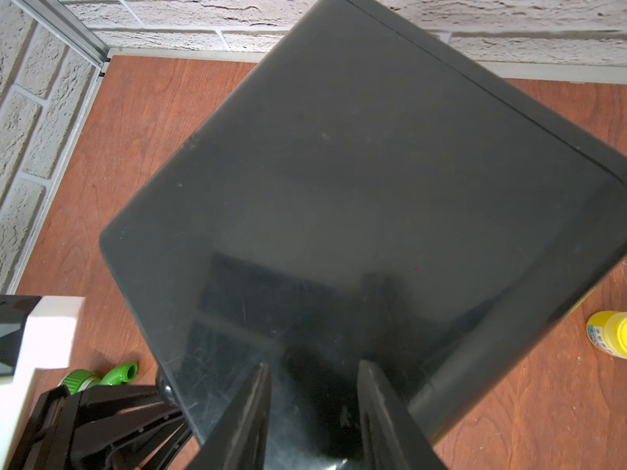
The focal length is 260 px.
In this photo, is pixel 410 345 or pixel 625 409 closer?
pixel 410 345

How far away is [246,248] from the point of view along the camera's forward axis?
0.127 metres

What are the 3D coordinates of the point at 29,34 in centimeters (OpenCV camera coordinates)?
(-45.3, -30.0, 42.6)

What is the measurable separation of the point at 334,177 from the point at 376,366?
0.076 m

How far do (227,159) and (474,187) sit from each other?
0.397 feet

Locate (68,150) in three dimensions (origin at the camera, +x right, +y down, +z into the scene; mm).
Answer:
(-457, -147, 498)

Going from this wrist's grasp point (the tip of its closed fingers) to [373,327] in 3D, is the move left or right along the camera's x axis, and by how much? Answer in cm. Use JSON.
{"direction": "right", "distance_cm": 2.0}

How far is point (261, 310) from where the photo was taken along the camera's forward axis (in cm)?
11.6

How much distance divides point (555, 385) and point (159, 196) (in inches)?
13.35

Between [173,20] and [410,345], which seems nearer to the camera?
[410,345]

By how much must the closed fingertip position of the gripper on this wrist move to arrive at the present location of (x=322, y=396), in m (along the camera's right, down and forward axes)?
(0.001, 0.005, 0.001)

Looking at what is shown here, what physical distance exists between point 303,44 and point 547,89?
291 mm

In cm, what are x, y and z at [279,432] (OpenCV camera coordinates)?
(-1.3, 6.8, 9.8)

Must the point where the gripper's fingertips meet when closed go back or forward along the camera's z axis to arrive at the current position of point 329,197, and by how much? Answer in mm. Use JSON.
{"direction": "forward", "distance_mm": 27}

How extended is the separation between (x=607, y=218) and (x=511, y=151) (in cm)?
3.8

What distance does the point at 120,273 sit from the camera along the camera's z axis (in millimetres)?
145

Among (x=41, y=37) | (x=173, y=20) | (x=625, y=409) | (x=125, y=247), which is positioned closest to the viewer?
(x=125, y=247)

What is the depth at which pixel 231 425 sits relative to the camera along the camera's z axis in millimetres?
66

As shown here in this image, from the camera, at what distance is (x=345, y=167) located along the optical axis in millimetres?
124

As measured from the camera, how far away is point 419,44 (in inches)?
5.07

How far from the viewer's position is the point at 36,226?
0.475 metres

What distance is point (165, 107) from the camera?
414mm

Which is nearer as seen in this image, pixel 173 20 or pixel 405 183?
pixel 405 183

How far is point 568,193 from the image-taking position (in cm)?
9.7

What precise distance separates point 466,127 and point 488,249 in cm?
5.0

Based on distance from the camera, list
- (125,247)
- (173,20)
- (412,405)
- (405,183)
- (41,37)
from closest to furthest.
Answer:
1. (412,405)
2. (405,183)
3. (125,247)
4. (173,20)
5. (41,37)

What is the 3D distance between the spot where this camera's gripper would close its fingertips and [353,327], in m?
0.022
